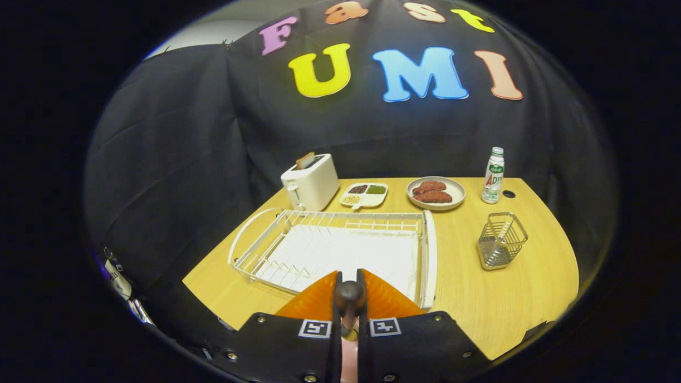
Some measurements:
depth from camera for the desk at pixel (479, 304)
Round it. 7 inches.
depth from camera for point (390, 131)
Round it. 27 inches.
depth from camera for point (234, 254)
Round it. 18 inches.
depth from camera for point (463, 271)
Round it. 10 inches.
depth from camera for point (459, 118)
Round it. 22 inches.
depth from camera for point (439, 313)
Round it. 2 inches.
